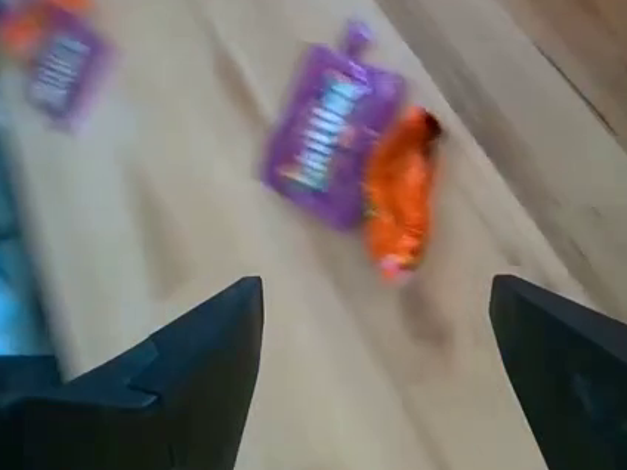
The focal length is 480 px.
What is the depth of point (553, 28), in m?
0.21
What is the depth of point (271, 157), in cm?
27.0
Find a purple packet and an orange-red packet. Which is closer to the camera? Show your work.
Purple packet: pixel (330, 133), depth ≈ 25.2 cm
Orange-red packet: pixel (398, 200), depth ≈ 22.1 cm
Depths: 22.1 < 25.2
Closer to the camera: orange-red packet
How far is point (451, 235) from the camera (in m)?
0.22
